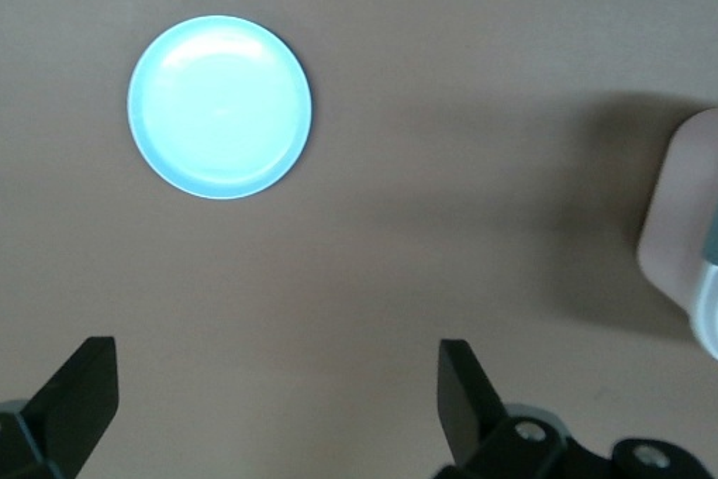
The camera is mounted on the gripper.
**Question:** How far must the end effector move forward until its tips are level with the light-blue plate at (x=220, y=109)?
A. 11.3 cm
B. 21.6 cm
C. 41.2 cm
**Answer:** C.

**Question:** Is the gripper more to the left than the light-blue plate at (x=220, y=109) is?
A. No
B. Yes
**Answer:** A.

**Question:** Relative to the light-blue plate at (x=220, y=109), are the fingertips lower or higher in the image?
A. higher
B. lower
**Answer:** B.

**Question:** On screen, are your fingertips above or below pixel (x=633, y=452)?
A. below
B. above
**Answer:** B.

